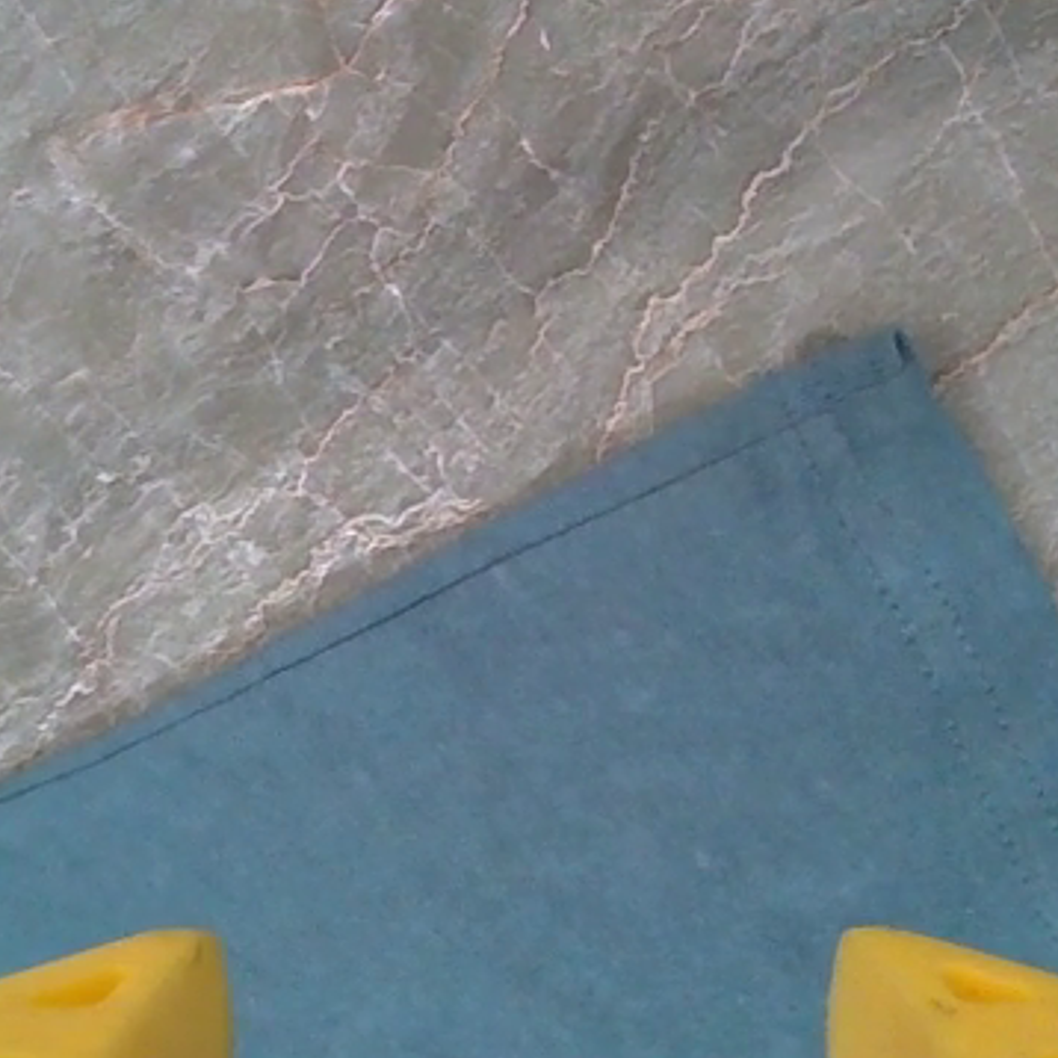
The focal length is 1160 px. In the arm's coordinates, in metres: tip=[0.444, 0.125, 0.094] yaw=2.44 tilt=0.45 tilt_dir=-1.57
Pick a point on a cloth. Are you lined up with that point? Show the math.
Cloth: pixel (533, 831)
Spot straight below the gripper: (684, 741)
Error right in the image ≈ -0.022 m
Error up in the image ≈ -0.016 m
Image right, in the arm's axes = (cos(yaw), sin(yaw)) = (cos(2.44), sin(2.44)) = (-0.764, 0.645)
Image up, in the arm's axes = (-sin(yaw), cos(yaw)) = (-0.645, -0.764)
Move = error right × image right + error up × image up = -0.022 × (-0.764, 0.645) + (-0.016) × (-0.645, -0.764) = (0.027, -0.002) m
Target = tip + move = (0.444, 0.125) + (0.027, -0.002) = (0.471, 0.123) m
Length of the move = √(0.027² + (-0.002)²) = 0.027 m
Lined up (within 0.02 m)? 0.027 ≥ 0.02, so no
